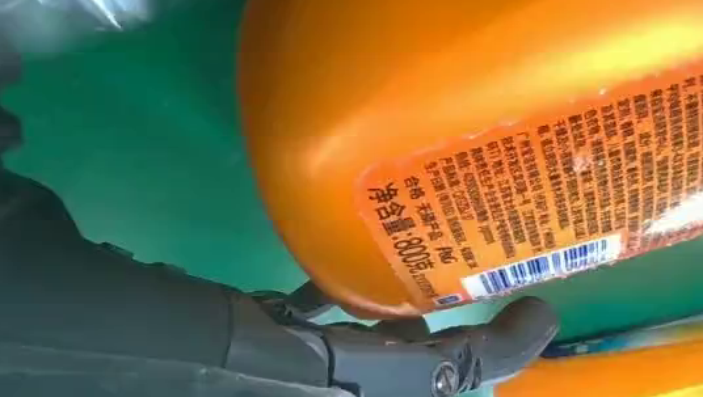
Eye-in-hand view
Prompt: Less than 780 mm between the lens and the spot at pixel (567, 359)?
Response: Yes.

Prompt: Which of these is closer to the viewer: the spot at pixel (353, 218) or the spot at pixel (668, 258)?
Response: The spot at pixel (353, 218) is nearer.

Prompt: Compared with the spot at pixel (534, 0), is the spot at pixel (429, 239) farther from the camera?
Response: Yes.

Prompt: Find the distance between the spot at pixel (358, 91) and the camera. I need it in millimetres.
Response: The camera is 88 mm from the spot at pixel (358, 91).

